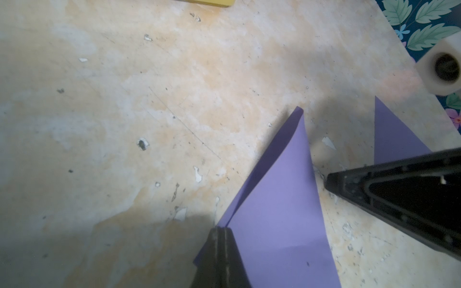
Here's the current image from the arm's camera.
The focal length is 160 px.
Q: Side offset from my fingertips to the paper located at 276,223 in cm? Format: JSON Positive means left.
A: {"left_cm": -3.3}
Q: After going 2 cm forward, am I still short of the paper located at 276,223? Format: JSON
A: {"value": false}
